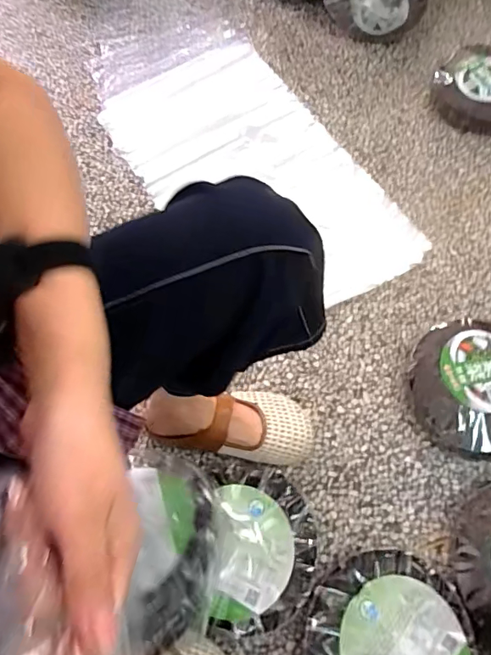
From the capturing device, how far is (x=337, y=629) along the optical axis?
2.125ft

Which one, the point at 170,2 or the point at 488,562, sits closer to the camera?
the point at 488,562

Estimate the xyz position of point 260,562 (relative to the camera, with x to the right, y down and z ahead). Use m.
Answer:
(0.020, 0.295, 0.661)

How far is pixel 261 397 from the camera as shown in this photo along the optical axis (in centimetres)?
76.9

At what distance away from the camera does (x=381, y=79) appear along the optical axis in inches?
39.96

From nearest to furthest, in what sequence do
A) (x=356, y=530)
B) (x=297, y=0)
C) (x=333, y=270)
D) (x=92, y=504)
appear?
(x=92, y=504)
(x=356, y=530)
(x=333, y=270)
(x=297, y=0)

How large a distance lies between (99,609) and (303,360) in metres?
0.597

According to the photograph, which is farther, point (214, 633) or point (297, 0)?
point (297, 0)

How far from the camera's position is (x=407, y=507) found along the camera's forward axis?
2.374 feet

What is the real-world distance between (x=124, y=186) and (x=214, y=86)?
0.314 m

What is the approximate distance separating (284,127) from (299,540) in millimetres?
748

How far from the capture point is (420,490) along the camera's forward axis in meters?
0.730

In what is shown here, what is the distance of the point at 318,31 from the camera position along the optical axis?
3.554 feet

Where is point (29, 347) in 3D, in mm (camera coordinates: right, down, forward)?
(-120, 10, 276)

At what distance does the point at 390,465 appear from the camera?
745 millimetres

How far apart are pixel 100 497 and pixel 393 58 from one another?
1.142 metres

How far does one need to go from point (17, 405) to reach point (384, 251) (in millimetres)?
659

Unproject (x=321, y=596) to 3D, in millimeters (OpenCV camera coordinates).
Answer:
(98, 337, 658)

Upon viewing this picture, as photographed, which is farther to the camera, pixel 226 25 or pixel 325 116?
pixel 226 25

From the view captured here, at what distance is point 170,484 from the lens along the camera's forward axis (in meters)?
0.607

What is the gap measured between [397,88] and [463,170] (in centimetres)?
25.3

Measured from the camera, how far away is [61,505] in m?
0.237

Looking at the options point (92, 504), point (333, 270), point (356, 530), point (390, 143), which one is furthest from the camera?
point (390, 143)
